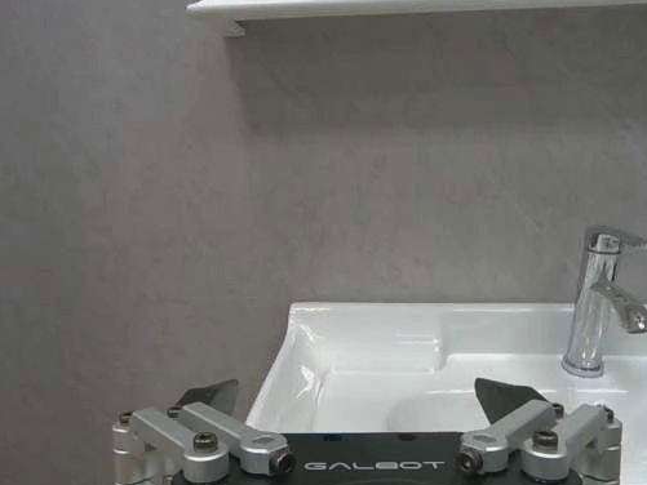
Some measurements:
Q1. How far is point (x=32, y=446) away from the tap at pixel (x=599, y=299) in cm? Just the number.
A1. 91.0

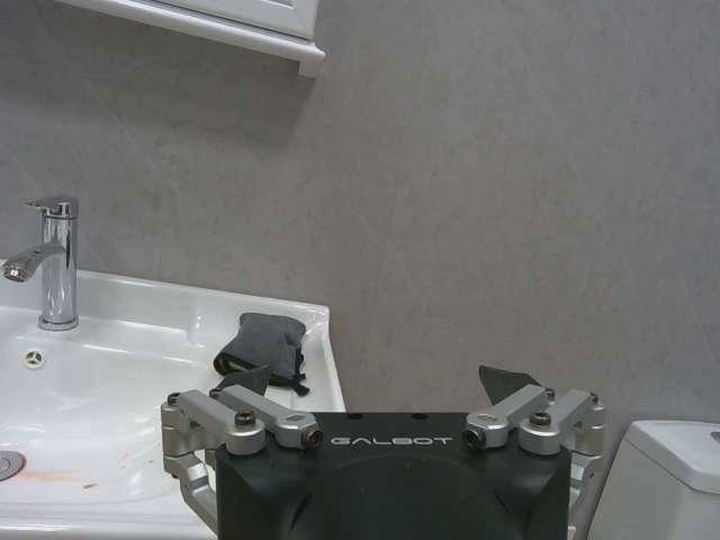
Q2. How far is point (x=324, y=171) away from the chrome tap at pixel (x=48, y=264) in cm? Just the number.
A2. 42.1

